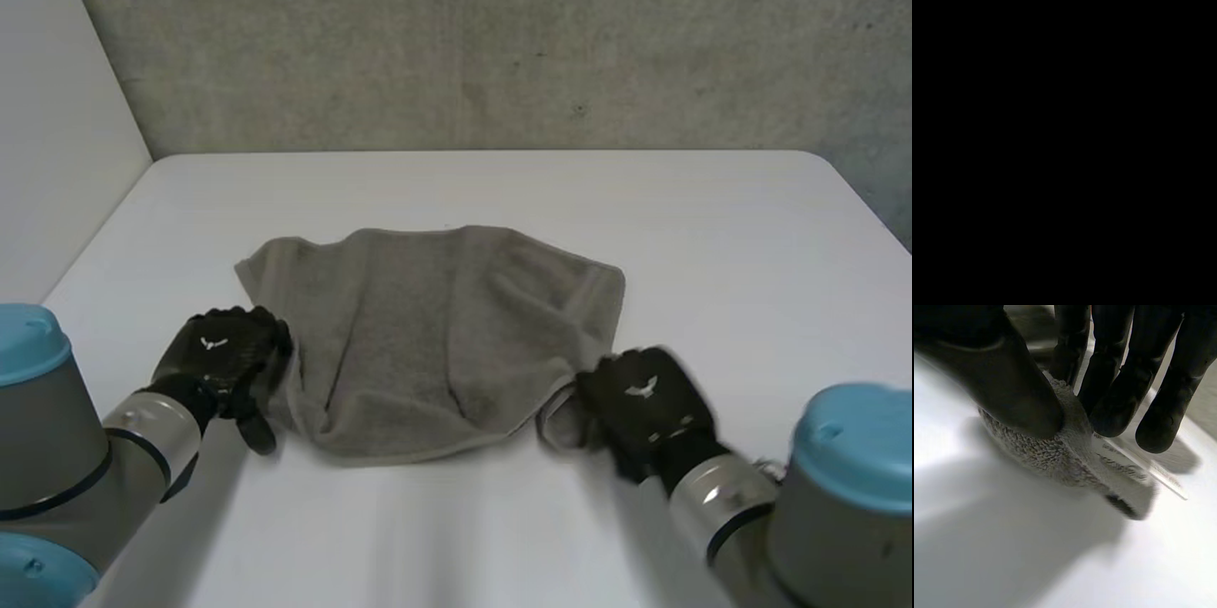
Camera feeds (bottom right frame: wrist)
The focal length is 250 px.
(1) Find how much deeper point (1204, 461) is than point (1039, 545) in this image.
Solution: Looks like 25.7 cm.
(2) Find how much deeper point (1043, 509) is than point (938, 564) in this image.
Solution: Looks like 4.4 cm.
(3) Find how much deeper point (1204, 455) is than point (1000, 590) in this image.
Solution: Looks like 31.7 cm.
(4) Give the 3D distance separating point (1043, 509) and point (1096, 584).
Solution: About 5.3 cm.
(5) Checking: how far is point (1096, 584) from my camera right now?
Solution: Around 13.7 cm.
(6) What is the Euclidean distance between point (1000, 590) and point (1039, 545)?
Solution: About 3.1 cm apart.
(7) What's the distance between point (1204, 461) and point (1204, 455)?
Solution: The distance is about 4.3 cm.
